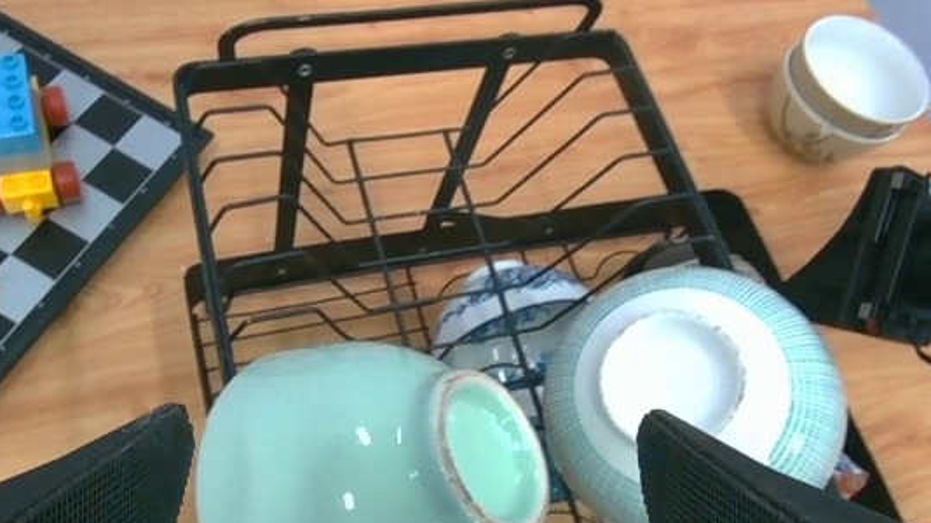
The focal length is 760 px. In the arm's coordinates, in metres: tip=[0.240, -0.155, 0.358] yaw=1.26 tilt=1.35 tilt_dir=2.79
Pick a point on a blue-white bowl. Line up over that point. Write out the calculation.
Blue-white bowl: at (691, 342)
Going straight down, the gripper lands at: (371, 496)
Gap right in the picture ≈ 0.105 m
Gap up in the picture ≈ 0.060 m
Picture right, in the arm's axes = (cos(yaw), sin(yaw)) = (cos(1.26), sin(1.26)) = (0.306, 0.952)
Picture up, in the arm's axes = (-sin(yaw), cos(yaw)) = (-0.952, 0.306)
Move = gap right × picture right + gap up × picture up = 0.105 × (0.306, 0.952) + 0.060 × (-0.952, 0.306) = (-0.025, 0.118) m
Target = tip + move = (0.240, -0.155) + (-0.025, 0.118) = (0.215, -0.037) m
Length of the move = √((-0.025)² + 0.118²) = 0.121 m
Lined up already (within 0.02 m)? 0.121 ≥ 0.02, so no
